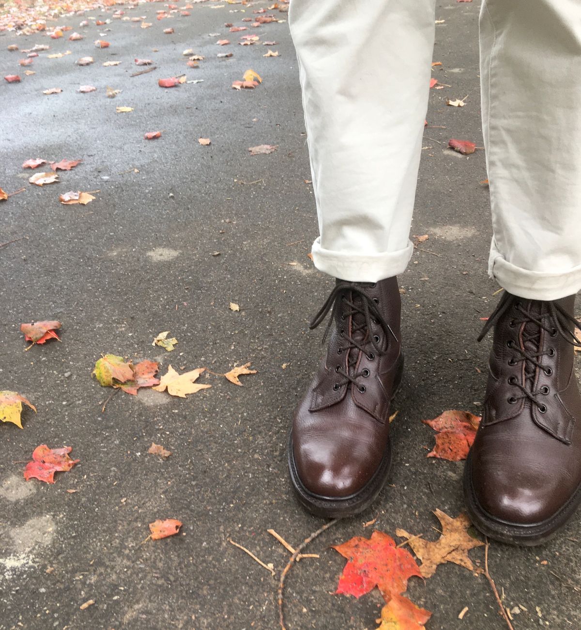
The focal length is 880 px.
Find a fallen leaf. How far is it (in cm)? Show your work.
Location: (444, 544)
Opposite edges: (415, 553), (480, 541)
Size in the image = √((480 - 415)² + (553 - 541)²) = 66 px
True size ≈ 7.4 cm
Distance = focal length × true size / size in the image = 880 × 7.4 / 66 = 98.7 cm
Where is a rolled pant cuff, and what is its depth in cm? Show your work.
Location: (360, 263)
Opposite edges: (313, 260), (406, 264)
Size in the image = √((406 - 313)² + (264 - 260)²) = 93 px
True size ≈ 10.9 cm
Distance = focal length × true size / size in the image = 880 × 10.9 / 93 = 103.1 cm
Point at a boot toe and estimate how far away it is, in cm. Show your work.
Location: (334, 465)
Opposite edges: (294, 462), (376, 468)
Size in the image = √((376 - 294)² + (468 - 462)²) = 82 px
True size ≈ 9.5 cm
Distance = focal length × true size / size in the image = 880 × 9.5 / 82 = 102.0 cm
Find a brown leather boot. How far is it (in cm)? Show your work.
Location: (348, 402)
Opposite edges: (328, 515), (371, 283)
Size in the image = √((371 - 328)² + (515 - 283)²) = 236 px
True size ≈ 28.4 cm
Distance = focal length × true size / size in the image = 880 × 28.4 / 236 = 105.9 cm
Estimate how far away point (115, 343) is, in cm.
132.6
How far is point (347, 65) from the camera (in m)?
0.924
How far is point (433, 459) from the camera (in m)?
1.089
